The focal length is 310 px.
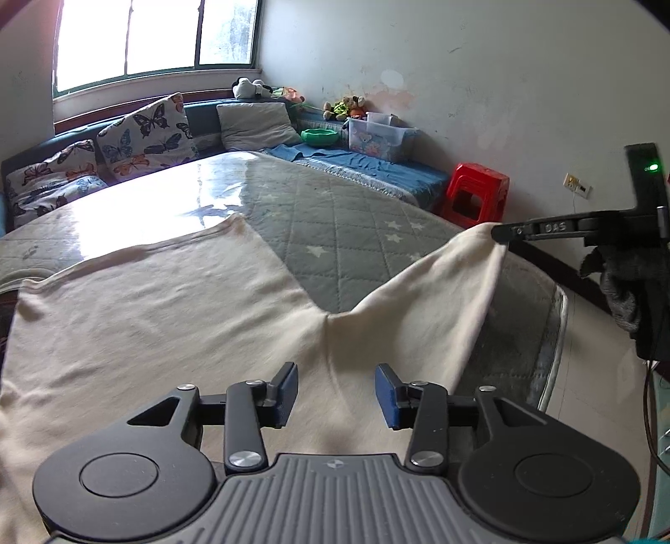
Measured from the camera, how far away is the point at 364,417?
170 millimetres

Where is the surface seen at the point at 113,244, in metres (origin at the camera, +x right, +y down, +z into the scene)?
(-0.268, -0.060, 0.301)

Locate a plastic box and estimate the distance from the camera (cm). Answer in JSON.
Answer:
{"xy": [379, 134], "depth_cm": 184.7}

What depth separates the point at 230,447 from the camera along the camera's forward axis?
0.063m

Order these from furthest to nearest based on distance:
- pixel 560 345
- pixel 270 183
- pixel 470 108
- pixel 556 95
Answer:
1. pixel 470 108
2. pixel 556 95
3. pixel 270 183
4. pixel 560 345

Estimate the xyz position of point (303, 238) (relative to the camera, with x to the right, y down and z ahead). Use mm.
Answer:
(-36, -62, 341)

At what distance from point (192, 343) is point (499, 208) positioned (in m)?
1.874

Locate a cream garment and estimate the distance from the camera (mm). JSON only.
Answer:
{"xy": [167, 314], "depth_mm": 221}

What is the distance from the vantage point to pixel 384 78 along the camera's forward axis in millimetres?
1863

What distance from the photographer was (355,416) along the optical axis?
170 millimetres

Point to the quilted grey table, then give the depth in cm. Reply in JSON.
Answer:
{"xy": [356, 234], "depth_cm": 36.5}

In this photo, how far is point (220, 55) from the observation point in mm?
2232

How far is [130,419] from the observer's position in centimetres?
6.9

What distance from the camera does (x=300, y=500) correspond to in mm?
48

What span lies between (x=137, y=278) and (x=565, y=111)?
6.862 feet

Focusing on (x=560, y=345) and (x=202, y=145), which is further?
(x=202, y=145)

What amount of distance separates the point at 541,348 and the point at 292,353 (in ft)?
0.728

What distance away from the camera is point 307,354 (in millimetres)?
202

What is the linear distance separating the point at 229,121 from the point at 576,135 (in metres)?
2.289

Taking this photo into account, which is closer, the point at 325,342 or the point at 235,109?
the point at 325,342
